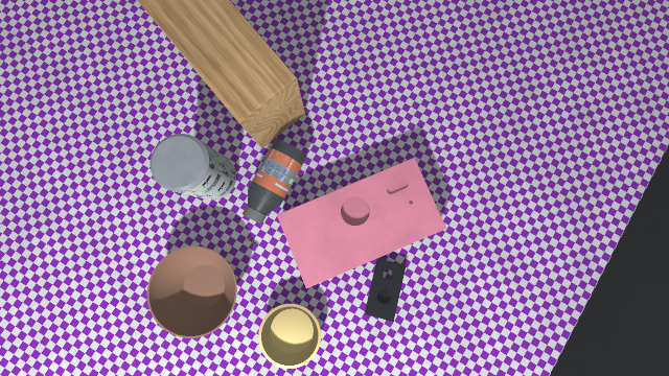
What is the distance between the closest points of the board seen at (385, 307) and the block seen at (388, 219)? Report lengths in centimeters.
0.5 cm
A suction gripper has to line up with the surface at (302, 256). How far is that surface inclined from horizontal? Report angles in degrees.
0°
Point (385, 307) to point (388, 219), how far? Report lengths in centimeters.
12.2 cm
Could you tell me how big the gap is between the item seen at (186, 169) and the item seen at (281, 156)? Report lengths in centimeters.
2.6 cm
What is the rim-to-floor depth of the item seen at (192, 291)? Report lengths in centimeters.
4.2 cm
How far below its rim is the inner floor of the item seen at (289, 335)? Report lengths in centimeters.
2.3 cm
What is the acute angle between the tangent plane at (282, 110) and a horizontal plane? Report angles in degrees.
90°
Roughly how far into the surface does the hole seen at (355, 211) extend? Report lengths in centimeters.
0.9 cm
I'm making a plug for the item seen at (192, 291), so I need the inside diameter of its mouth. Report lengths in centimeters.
10.9 cm
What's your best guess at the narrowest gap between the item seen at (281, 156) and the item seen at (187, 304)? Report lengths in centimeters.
5.8 cm
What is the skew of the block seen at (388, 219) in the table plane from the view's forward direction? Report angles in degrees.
66°
